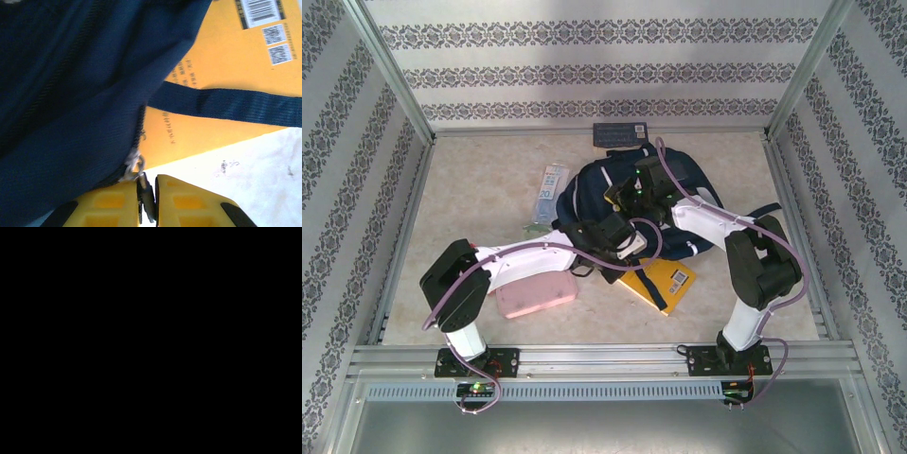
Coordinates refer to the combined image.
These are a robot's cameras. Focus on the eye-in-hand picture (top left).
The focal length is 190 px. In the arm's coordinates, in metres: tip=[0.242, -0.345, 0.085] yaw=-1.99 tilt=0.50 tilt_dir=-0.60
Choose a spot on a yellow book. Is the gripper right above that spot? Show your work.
Yellow book: pixel (226, 56)
Spot straight below the gripper: (149, 182)
Offset right in the picture: about 0.068 m
Offset up in the picture: about 0.083 m
Picture right, in the arm's axes = (cos(yaw), sin(yaw)) = (cos(-1.99), sin(-1.99)) = (-0.407, -0.913)
Picture up, in the arm's axes = (-sin(yaw), cos(yaw)) = (0.913, -0.407)
Move = offset right * picture right + offset up * picture up = 0.068 * (-0.407, -0.913) + 0.083 * (0.913, -0.407) = (0.048, -0.096) m
New position = tip + move = (0.242, -0.345) + (0.048, -0.096) = (0.290, -0.441) m
Length of the move = sqrt(0.048^2 + (-0.096)^2) = 0.107 m
Lined up (within 0.02 m)? 0.107 >= 0.02, so no
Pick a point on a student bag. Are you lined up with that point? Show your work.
Student bag: pixel (71, 94)
Spot straight below the gripper: (149, 182)
Offset right in the picture: about -0.052 m
Offset up in the picture: about 0.049 m
Picture right, in the arm's axes = (cos(yaw), sin(yaw)) = (cos(-1.99), sin(-1.99)) = (-0.407, -0.913)
Picture up, in the arm's axes = (-sin(yaw), cos(yaw)) = (0.913, -0.407)
Move = offset right * picture right + offset up * picture up = -0.052 * (-0.407, -0.913) + 0.049 * (0.913, -0.407) = (0.066, 0.028) m
New position = tip + move = (0.242, -0.345) + (0.066, 0.028) = (0.308, -0.317) m
Length of the move = sqrt(0.066^2 + 0.028^2) = 0.072 m
Lined up (within 0.02 m)? 0.072 >= 0.02, so no
